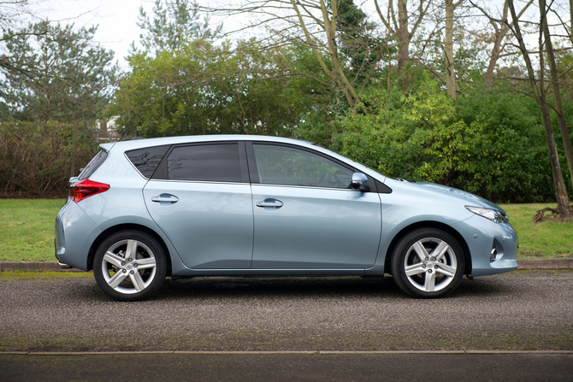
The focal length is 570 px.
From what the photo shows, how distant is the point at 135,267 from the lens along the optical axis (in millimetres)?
5875

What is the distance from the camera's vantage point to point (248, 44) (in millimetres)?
18734

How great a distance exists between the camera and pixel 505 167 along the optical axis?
669 inches

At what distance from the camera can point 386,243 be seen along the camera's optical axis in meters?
5.86

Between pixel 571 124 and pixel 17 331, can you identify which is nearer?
pixel 17 331

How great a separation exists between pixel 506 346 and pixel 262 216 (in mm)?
2569

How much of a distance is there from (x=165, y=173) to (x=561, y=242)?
652 centimetres

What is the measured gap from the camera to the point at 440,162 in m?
16.6

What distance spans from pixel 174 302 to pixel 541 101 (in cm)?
874

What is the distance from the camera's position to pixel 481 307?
565cm

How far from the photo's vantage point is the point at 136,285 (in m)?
5.89

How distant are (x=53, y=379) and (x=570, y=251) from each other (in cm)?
735

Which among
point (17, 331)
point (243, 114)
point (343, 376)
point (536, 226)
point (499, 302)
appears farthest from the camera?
point (243, 114)

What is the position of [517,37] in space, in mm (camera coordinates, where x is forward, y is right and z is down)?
(11047, 4469, -2974)

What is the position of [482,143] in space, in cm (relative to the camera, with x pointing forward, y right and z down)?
(1659, 570, -136)

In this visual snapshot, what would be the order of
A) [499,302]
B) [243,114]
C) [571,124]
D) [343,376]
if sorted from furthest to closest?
[243,114] > [571,124] > [499,302] > [343,376]

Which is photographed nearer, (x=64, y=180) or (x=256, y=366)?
(x=256, y=366)

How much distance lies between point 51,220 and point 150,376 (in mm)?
9409

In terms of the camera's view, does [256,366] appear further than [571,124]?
No

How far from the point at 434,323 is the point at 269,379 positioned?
1.95m

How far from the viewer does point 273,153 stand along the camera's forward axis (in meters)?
6.16

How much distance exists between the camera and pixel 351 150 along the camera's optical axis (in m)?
16.9

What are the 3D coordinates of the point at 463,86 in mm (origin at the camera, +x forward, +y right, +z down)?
(22453, 6934, -4097)
